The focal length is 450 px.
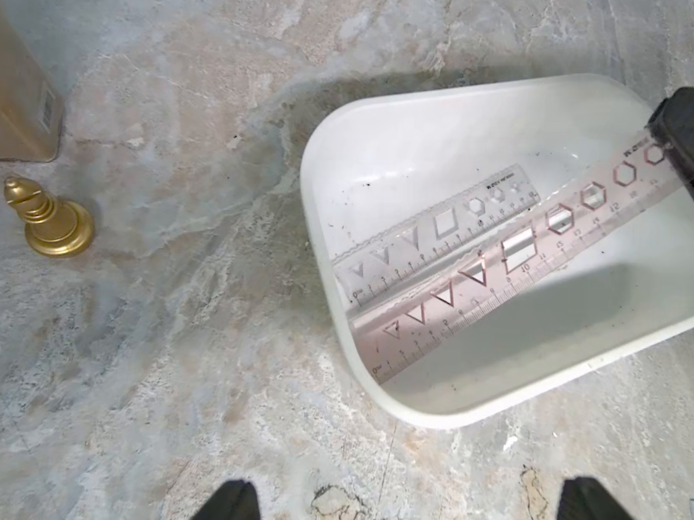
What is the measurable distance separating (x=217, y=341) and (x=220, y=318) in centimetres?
1.2

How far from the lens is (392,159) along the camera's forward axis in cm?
29.2

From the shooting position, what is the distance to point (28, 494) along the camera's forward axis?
22.7cm

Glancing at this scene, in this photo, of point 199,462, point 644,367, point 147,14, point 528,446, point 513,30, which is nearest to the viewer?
point 199,462

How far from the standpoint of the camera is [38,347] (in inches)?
9.65

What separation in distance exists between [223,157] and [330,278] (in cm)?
12.6

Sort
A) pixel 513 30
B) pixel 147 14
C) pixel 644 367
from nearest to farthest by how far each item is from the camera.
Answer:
pixel 644 367
pixel 147 14
pixel 513 30

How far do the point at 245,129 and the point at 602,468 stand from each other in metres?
0.304

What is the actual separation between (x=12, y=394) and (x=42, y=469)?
36mm

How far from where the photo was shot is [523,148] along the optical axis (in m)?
0.316

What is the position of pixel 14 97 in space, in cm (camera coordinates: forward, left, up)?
(22.6, 14.9, 7.0)

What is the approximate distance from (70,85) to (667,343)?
42.4 cm

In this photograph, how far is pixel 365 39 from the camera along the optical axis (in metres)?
0.335

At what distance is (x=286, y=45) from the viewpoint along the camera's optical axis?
32.2cm

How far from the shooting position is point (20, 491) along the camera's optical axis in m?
0.227

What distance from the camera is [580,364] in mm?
213

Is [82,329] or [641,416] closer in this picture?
[82,329]

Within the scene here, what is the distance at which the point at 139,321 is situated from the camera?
10.03 inches

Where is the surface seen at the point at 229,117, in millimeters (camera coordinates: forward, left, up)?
(298, 73, 86)

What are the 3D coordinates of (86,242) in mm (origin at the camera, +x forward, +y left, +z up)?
(256, 133, 9)

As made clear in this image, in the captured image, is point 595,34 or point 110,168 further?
point 595,34

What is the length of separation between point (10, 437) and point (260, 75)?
23.0 cm
